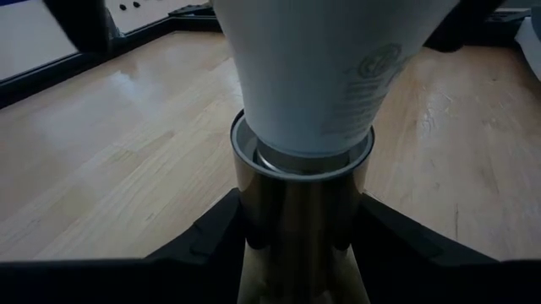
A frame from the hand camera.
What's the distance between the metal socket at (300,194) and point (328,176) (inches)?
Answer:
0.3 in
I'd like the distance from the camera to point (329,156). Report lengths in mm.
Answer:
68 mm
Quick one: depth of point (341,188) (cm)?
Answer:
7.2 cm
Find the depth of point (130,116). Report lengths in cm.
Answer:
24.3 cm
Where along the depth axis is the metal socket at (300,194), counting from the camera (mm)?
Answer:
70 mm
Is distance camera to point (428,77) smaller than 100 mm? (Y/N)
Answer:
N
